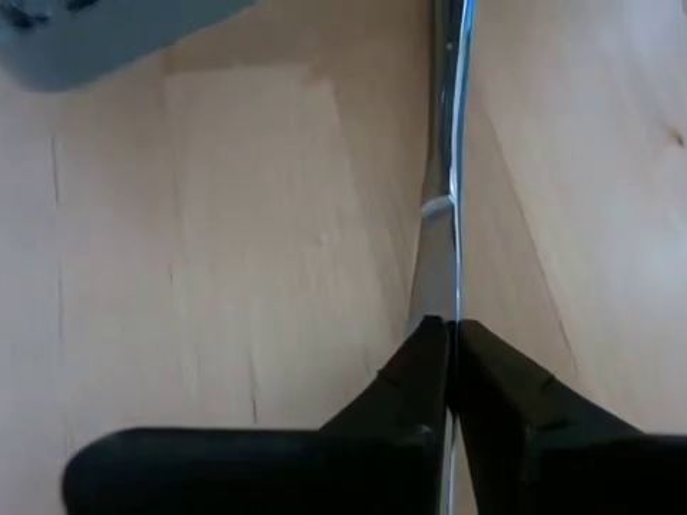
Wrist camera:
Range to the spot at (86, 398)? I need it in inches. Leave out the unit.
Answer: 4.3
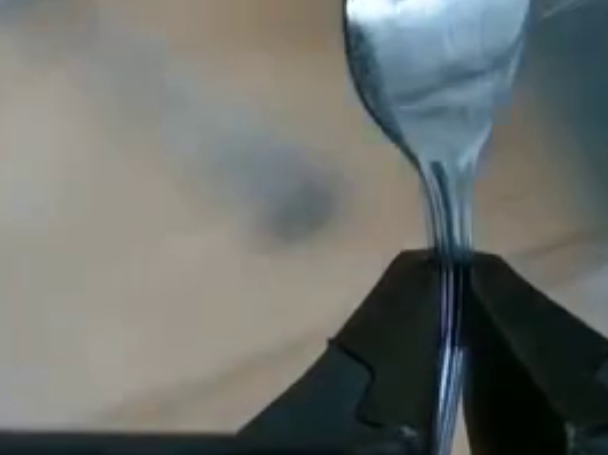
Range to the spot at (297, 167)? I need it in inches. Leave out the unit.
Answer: 10.0
